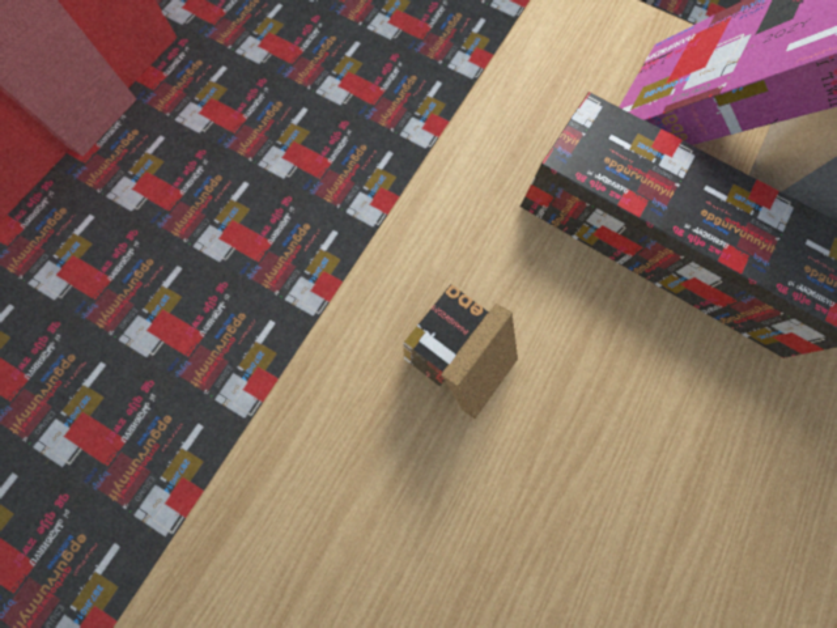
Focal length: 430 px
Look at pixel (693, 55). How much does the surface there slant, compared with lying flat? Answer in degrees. 56 deg.
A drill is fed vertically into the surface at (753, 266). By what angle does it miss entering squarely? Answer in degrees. 0 deg.
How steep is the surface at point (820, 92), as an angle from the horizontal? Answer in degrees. 90 deg.
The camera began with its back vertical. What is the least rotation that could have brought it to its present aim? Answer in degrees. 74 deg.
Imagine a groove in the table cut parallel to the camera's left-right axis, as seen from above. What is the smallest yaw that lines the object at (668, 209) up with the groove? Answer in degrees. 33 deg.
